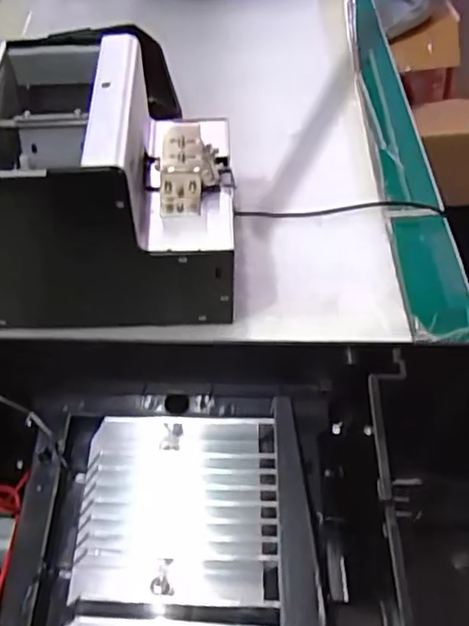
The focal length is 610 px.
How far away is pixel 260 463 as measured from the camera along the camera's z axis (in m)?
0.23

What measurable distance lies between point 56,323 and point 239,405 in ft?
0.60

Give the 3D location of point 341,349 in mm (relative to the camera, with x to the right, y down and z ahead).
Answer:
(42, 14, 245)

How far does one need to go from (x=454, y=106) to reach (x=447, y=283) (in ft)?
2.63

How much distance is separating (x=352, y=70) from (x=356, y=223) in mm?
214

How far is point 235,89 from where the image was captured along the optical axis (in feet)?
1.91

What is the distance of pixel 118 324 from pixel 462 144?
83.0 cm

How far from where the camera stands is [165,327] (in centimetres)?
40.9

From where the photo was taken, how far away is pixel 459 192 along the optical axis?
43.60 inches

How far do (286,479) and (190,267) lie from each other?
6.82 inches

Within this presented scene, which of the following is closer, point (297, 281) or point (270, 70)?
point (297, 281)

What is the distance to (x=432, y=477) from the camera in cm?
33.1

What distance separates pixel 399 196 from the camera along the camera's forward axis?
0.49 metres

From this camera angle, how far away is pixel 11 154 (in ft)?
1.24

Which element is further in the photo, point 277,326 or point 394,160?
point 394,160

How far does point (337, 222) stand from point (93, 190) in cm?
21.5

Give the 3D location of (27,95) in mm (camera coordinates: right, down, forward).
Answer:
(-136, -143, 385)

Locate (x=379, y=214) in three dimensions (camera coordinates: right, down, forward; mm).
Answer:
(108, -74, 462)

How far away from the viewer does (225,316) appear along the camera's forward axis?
40.4cm

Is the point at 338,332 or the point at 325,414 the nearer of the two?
the point at 325,414

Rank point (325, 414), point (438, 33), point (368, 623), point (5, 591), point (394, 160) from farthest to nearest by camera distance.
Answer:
point (438, 33) > point (394, 160) > point (325, 414) > point (5, 591) > point (368, 623)

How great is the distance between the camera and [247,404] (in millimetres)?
270

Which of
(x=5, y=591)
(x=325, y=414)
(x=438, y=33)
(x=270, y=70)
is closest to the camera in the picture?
(x=5, y=591)
